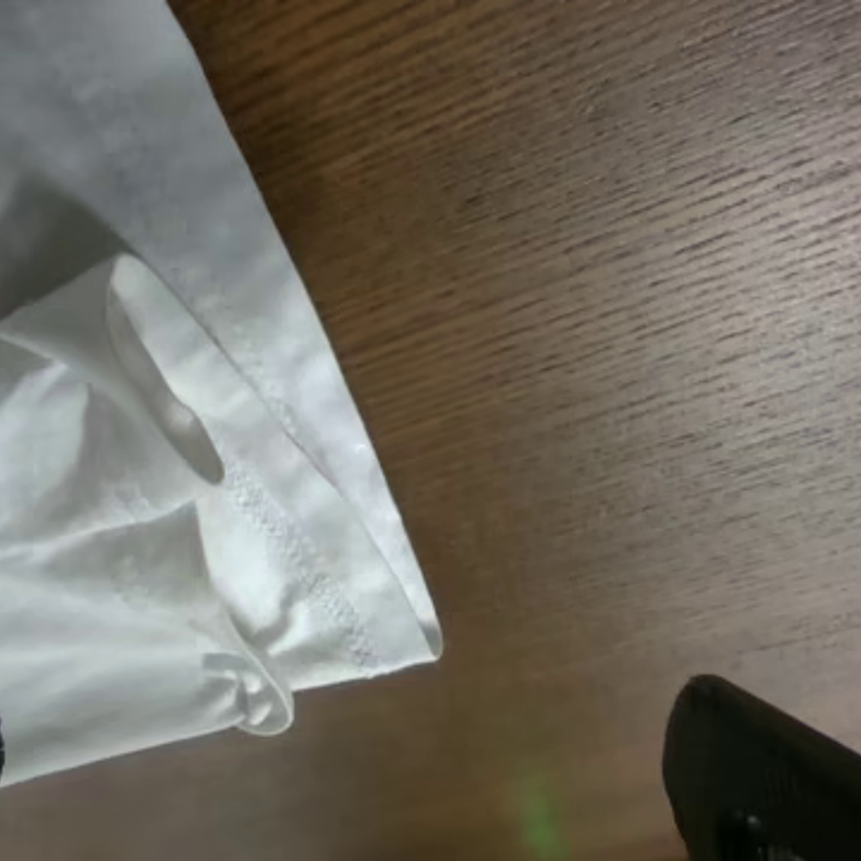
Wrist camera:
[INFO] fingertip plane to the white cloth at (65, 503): 7.3 cm
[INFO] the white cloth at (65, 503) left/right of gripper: Left
